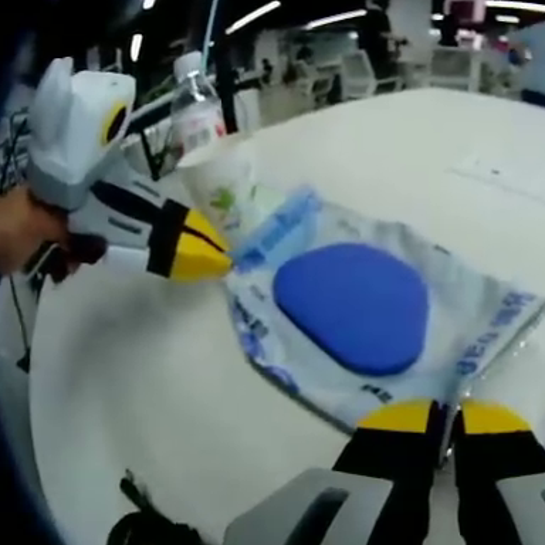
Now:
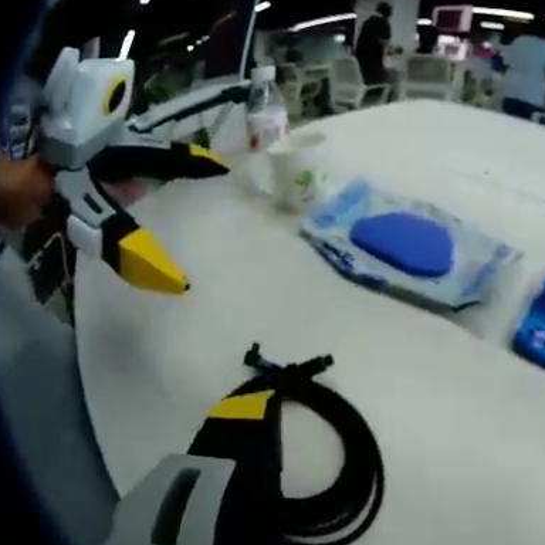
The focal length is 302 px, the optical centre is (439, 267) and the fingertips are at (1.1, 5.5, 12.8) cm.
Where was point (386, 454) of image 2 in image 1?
out of view
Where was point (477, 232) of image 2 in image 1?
[473, 270]
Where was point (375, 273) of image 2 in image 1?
[287, 368]
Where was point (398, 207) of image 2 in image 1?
[352, 234]
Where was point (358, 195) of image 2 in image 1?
[298, 214]
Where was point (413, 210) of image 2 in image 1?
[374, 238]
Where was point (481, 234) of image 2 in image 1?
[479, 275]
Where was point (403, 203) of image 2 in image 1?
[361, 226]
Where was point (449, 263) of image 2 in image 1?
[418, 343]
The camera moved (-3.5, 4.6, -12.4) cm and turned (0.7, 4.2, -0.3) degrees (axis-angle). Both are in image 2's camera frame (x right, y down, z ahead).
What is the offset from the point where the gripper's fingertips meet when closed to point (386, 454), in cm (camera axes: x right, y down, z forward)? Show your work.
Match in image 1: out of view, so can't triangulate
Depth ≈ 14.8 cm
Right of the camera ≈ -3.0 cm
Down from the camera ≈ 10.8 cm
Offset = (right, down, depth) − fingertips = (-3.0, 10.8, 14.8) − (1.1, 5.5, 12.8) = (-4.1, 5.3, 2.0) cm
Between the fingers? no
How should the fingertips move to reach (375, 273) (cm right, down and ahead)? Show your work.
Match in image 1: (287, 368)
Lens distortion: too large to triangulate
Depth ≈ 25.1 cm
Right of the camera = (x − centre x) × depth ÷ focal length = (375 − 439) × 25.1 ÷ 302 = -5.3 cm
Down from the camera = (y − centre y) × depth ÷ focal length = (273 − 267) × 25.1 ÷ 302 = 0.5 cm
Offset = (right, down, depth) − fingertips = (-5.3, 0.5, 25.1) − (1.1, 5.5, 12.8) = (-6.4, -5.0, 12.3) cm
Between the fingers? no
